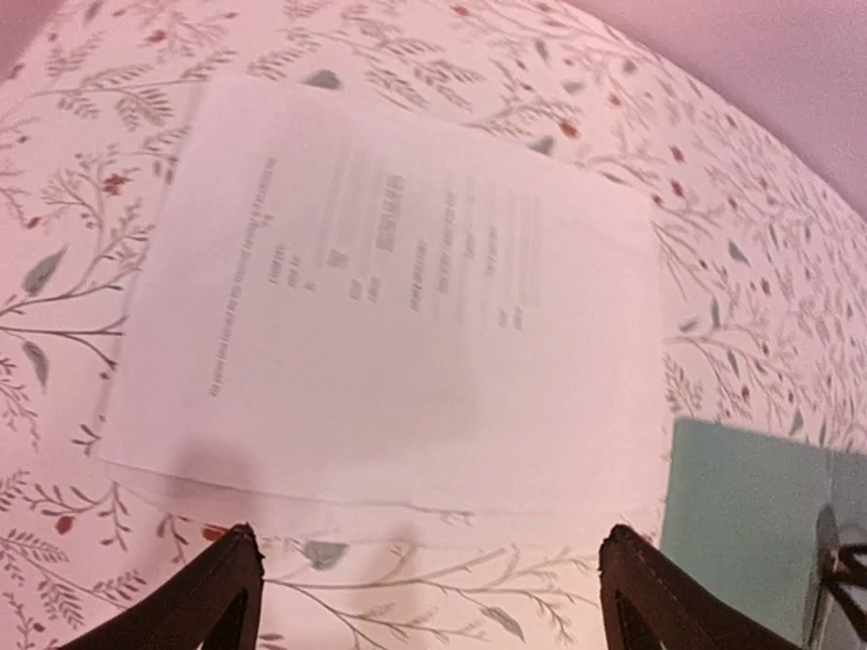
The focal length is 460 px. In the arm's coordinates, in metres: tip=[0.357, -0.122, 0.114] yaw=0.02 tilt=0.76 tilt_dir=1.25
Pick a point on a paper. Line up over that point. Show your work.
Paper: at (396, 308)
Going straight down, the gripper lands at: (354, 498)
Error right in the image ~ 0.018 m
Error up in the image ~ 0.092 m
Image right, in the arm's axes = (cos(yaw), sin(yaw)) = (cos(0.02), sin(0.02)) = (1.000, 0.020)
Image up, in the arm's axes = (-sin(yaw), cos(yaw)) = (-0.020, 1.000)
Move = error right * image right + error up * image up = 0.018 * (1.000, 0.020) + 0.092 * (-0.020, 1.000) = (0.016, 0.092) m
New position = tip + move = (0.357, -0.122) + (0.016, 0.092) = (0.373, -0.030) m
Distance to move = sqrt(0.016**2 + 0.092**2) = 0.093 m
Lined up before the move (within 0.02 m)? 0.093 >= 0.02, so no
